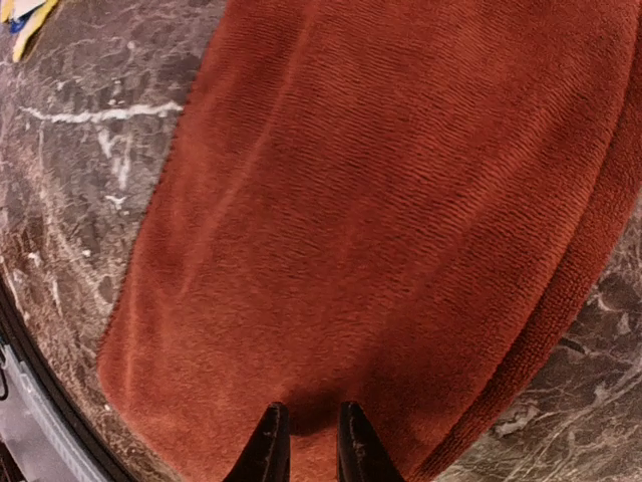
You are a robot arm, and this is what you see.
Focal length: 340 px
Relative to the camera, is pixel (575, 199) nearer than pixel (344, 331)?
Yes.
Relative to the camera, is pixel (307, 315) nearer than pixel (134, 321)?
Yes.
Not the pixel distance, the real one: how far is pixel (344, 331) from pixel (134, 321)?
~3.6 inches.
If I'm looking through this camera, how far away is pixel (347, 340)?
~3.9 inches.
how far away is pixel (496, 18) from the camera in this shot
~3.0 inches.
